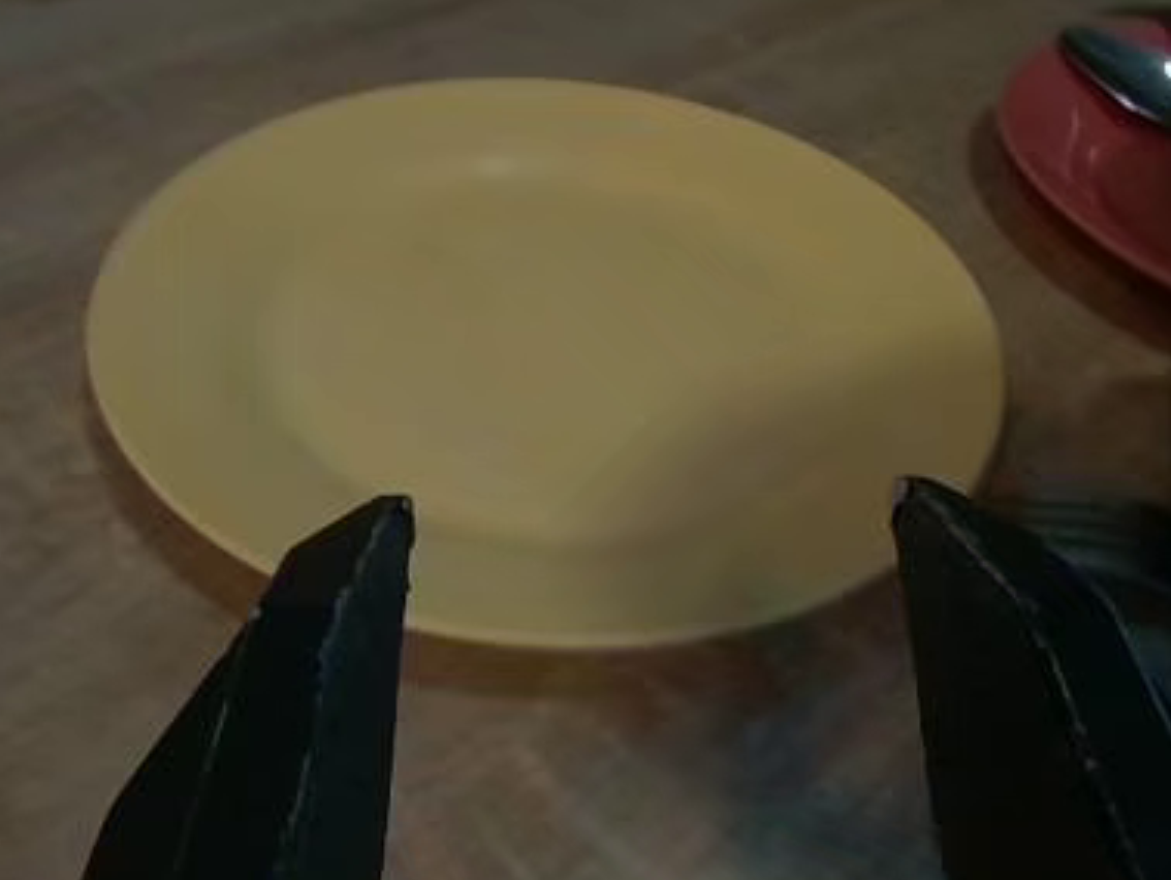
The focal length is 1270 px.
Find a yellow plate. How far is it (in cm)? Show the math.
Pixel: (645, 345)
Endpoints: (91, 364), (999, 364)
Apparent size = 999 - 91 = 908 px
True size ≈ 20.5 cm
Depth = focal length * true size / apparent size = 1270 * 20.5 / 908 = 28.7 cm
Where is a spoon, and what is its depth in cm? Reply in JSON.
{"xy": [1153, 82], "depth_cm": 41.3}
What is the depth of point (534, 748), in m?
0.23
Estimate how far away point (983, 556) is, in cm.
9.1
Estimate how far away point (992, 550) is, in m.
0.09
